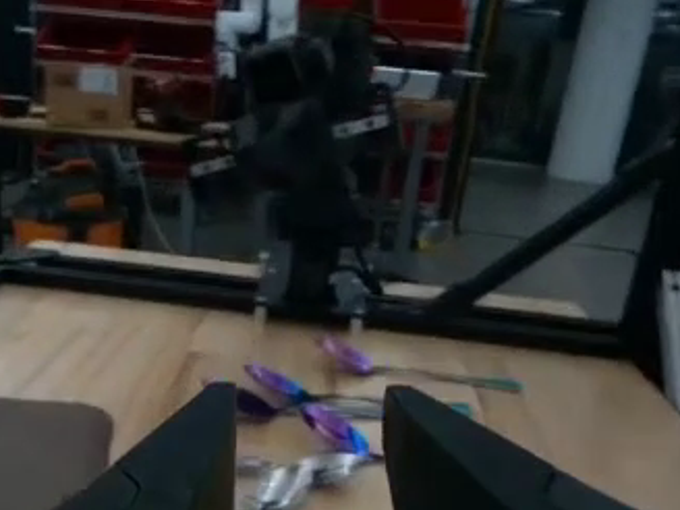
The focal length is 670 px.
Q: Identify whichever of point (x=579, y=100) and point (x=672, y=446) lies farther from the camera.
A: Point (x=579, y=100).
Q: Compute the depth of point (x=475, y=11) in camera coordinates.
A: 3.96 m.
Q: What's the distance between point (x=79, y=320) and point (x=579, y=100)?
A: 4.71 m.
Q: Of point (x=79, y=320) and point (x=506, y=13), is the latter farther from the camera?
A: Yes.
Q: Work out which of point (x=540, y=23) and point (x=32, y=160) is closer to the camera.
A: Point (x=32, y=160).
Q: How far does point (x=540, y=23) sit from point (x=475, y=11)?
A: 1.00 m.
